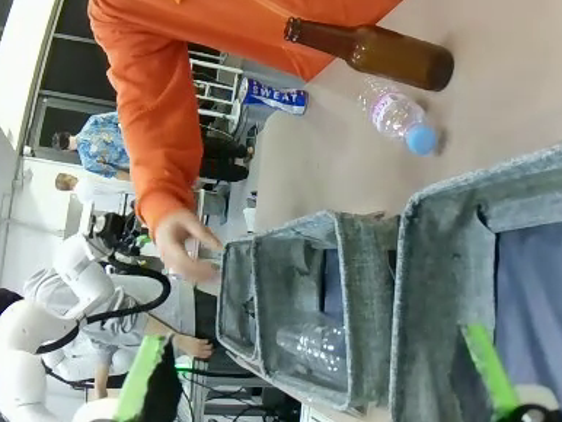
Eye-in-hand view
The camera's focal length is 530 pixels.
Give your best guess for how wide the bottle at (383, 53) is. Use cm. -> approx. 5.2 centimetres
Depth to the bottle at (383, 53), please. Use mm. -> approx. 541 millimetres
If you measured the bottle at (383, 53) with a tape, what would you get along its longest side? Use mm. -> approx. 191 millimetres
